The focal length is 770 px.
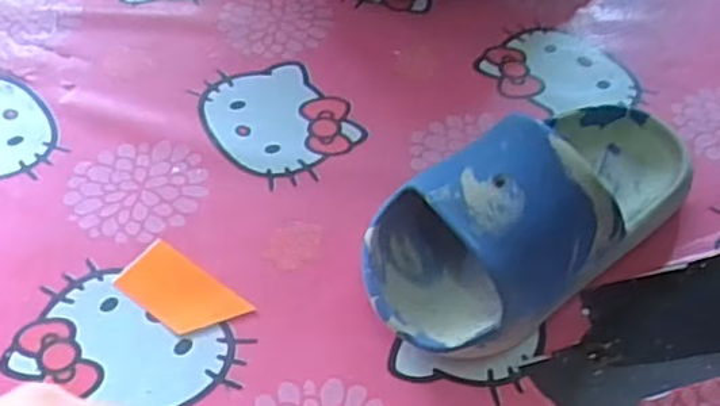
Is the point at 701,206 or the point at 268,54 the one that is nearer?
the point at 701,206

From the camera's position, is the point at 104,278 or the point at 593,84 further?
the point at 593,84

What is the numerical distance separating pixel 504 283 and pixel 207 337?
0.13 m

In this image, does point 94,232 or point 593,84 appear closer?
point 94,232

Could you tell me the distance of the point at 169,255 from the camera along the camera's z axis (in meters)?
0.35

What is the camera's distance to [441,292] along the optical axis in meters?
0.34

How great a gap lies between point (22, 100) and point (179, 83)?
8.3 cm

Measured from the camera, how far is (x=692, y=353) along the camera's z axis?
1.080 ft

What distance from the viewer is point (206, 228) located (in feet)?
1.20

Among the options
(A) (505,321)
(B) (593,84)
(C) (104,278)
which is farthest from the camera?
(B) (593,84)

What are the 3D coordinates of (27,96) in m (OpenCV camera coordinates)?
(-0.180, -0.058, 0.415)

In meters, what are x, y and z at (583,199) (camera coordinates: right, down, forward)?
(0.091, -0.001, 0.313)

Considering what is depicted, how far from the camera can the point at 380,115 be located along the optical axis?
1.361 ft

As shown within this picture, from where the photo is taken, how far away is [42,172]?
0.38m

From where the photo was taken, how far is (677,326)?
33.8 centimetres

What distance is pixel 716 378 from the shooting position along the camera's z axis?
1.051 ft

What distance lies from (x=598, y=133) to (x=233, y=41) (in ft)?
0.69

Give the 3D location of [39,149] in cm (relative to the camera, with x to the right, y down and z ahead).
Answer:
(-16.4, -2.7, 39.2)

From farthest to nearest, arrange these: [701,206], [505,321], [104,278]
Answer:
[701,206] > [104,278] > [505,321]

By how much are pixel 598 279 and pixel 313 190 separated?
0.464ft

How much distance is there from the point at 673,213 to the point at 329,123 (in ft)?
0.58

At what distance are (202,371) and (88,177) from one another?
0.12m

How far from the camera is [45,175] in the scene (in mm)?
383
